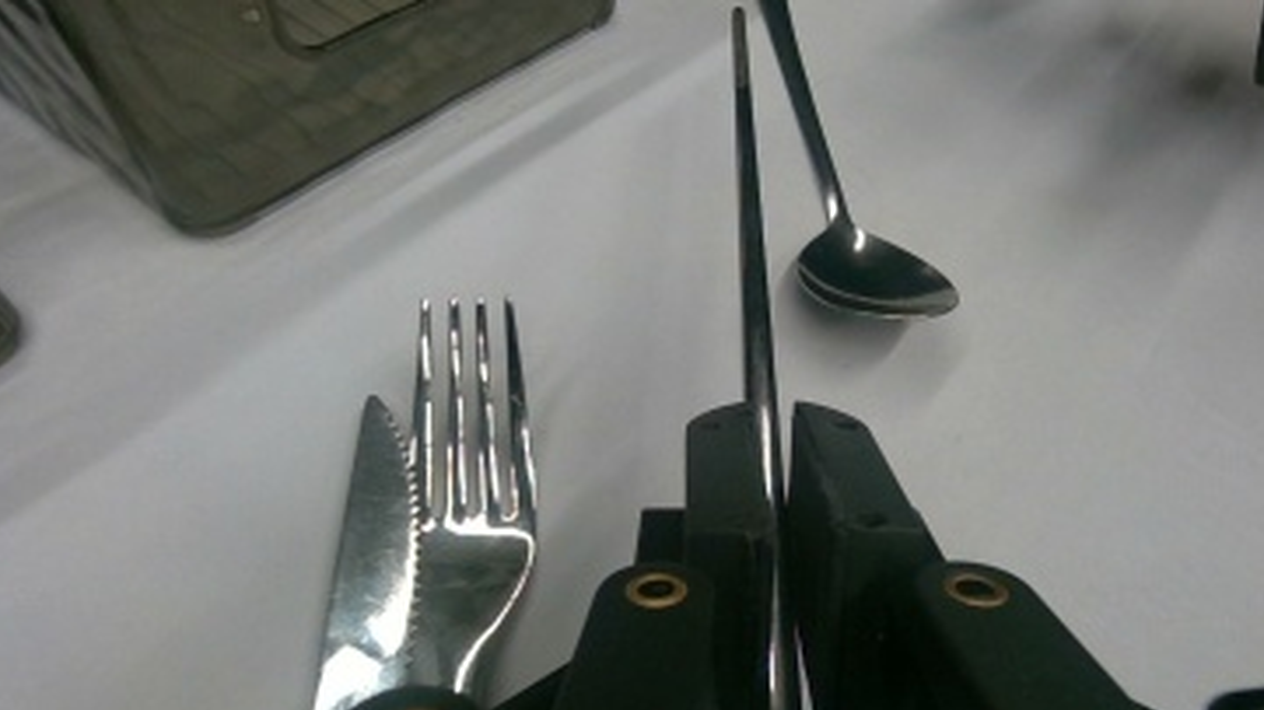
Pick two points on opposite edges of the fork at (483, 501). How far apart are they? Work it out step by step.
True size ≈ 2.2 cm
Edges: (418, 501), (533, 501)
Size in pixels = 533 - 418 = 115 px
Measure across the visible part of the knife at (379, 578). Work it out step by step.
True size ≈ 1.4 cm
Edges: (334, 572), (410, 583)
Size in pixels = √((410 - 334)² + (583 - 572)²) = 77 px
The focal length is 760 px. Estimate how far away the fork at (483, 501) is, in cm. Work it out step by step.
Depth = focal length · true size / size in pixels = 760 · 2.2 / 115 = 14.5 cm
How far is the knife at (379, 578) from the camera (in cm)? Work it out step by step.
Depth = focal length · true size / size in pixels = 760 · 1.4 / 77 = 13.8 cm
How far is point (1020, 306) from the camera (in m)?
0.204
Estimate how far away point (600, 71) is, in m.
0.231
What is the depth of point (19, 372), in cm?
15.0
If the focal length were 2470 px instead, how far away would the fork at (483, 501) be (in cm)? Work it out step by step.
Depth = focal length · true size / size in pixels = 2470 · 2.2 / 115 = 47.3 cm
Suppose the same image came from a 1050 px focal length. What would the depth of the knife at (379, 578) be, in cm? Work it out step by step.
Depth = focal length · true size / size in pixels = 1050 · 1.4 / 77 = 19.1 cm
